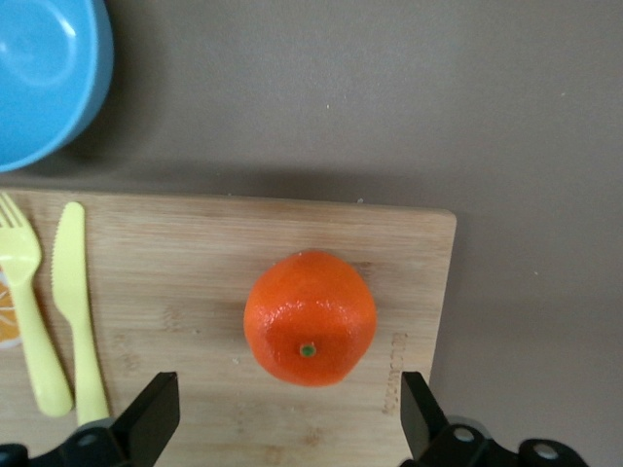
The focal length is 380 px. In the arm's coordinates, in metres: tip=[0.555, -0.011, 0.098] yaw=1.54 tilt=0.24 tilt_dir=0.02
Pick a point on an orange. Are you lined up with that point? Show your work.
Orange: pixel (310, 317)
Where the gripper would land: (293, 342)
Error right in the picture ~ 0.009 m
Error up in the picture ~ 0.012 m
Picture right, in the arm's axes = (cos(yaw), sin(yaw)) = (cos(1.54), sin(1.54)) = (0.031, 1.000)
Picture up, in the arm's axes = (-sin(yaw), cos(yaw)) = (-1.000, 0.031)
Move = error right * picture right + error up * picture up = 0.009 * (0.031, 1.000) + 0.012 * (-1.000, 0.031) = (-0.012, 0.009) m
Target = tip + move = (0.555, -0.011) + (-0.012, 0.009) = (0.543, -0.002) m
Distance to move = sqrt((-0.012)**2 + 0.009**2) = 0.015 m
Lined up (within 0.02 m)? 0.015 < 0.02, so yes
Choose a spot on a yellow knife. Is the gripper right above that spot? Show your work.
Yellow knife: pixel (77, 303)
Where the gripper would land: (293, 342)
Error right in the picture ~ -0.140 m
Error up in the picture ~ -0.001 m
Picture right, in the arm's axes = (cos(yaw), sin(yaw)) = (cos(1.54), sin(1.54)) = (0.031, 1.000)
Picture up, in the arm's axes = (-sin(yaw), cos(yaw)) = (-1.000, 0.031)
Move = error right * picture right + error up * picture up = -0.140 * (0.031, 1.000) + (-0.001) * (-1.000, 0.031) = (-0.003, -0.140) m
Target = tip + move = (0.555, -0.011) + (-0.003, -0.140) = (0.552, -0.151) m
Distance to move = sqrt((-0.003)**2 + (-0.140)**2) = 0.140 m
Lined up (within 0.02 m)? 0.140 >= 0.02, so no
